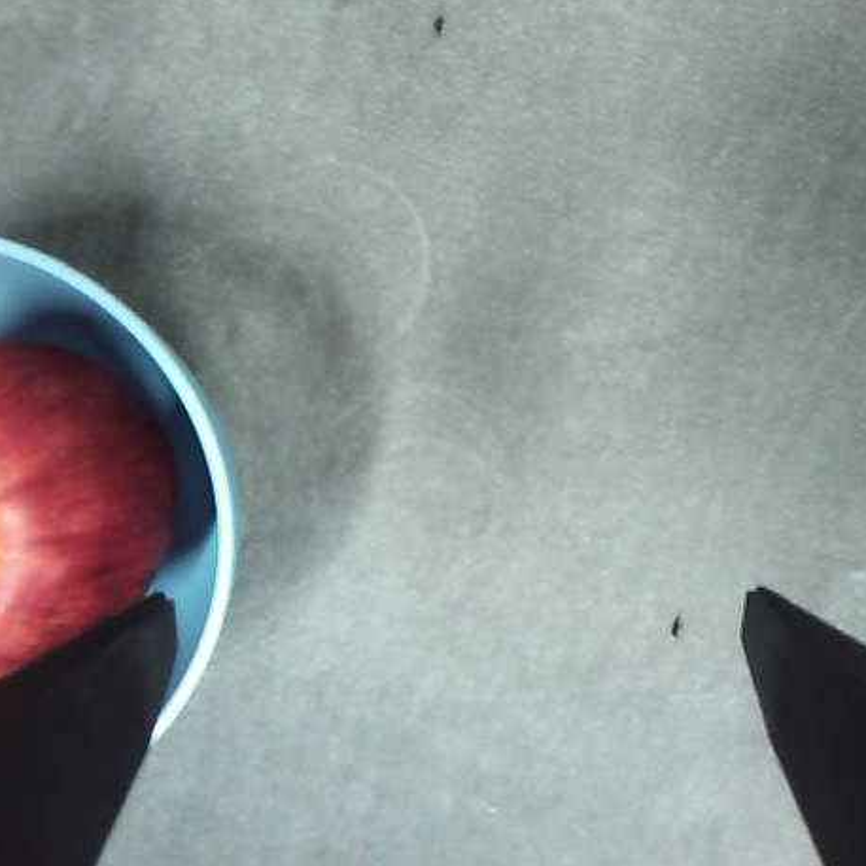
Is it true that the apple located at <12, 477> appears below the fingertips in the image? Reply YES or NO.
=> NO.
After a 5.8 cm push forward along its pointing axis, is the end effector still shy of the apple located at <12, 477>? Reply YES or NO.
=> NO
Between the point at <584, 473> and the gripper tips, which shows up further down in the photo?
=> The gripper tips are further down in the photo.
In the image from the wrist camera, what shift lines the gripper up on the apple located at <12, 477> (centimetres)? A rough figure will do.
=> Shift it 8 cm left and 1 cm up.
